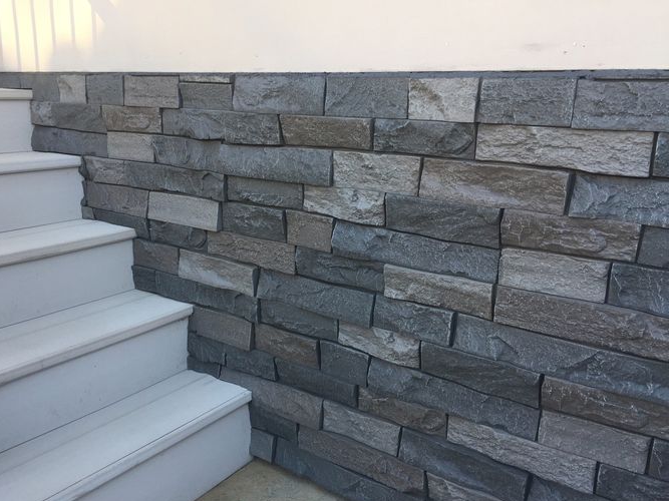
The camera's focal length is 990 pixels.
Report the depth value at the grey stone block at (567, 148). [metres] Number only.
1.78
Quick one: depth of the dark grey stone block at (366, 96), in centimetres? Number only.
198
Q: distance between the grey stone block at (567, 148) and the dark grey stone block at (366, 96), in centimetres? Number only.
42
